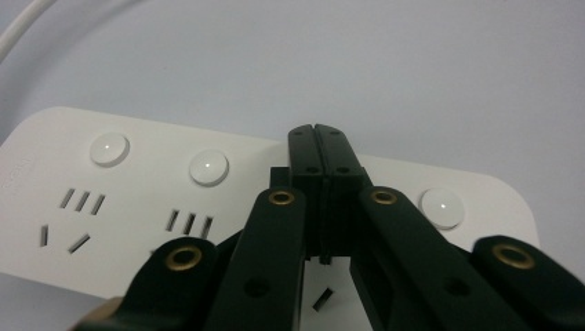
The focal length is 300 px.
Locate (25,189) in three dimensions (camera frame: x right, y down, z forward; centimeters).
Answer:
(-10.1, 0.9, 11.2)

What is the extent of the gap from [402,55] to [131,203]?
164 millimetres

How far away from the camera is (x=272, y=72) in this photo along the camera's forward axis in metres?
0.18

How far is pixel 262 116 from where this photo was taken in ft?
0.53

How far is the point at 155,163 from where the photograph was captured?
0.12 metres

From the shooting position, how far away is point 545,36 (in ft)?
0.60

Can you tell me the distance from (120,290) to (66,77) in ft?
0.50

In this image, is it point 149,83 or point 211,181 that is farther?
point 149,83

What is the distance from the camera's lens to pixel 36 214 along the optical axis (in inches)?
4.24

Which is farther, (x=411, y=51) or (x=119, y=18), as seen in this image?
(x=119, y=18)

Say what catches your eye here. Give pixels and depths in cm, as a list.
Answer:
- power strip (104, 207): 10.8 cm
- round buttons (209, 167): 11.2 cm

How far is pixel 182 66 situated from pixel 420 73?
14.2cm

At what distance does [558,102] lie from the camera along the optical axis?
159 mm

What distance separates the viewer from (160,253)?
0.196 ft

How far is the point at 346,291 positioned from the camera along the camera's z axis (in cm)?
8.6

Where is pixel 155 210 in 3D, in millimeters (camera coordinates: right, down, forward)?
(-49, 16, 107)

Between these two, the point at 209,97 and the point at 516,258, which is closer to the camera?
the point at 516,258

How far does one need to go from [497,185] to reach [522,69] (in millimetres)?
103
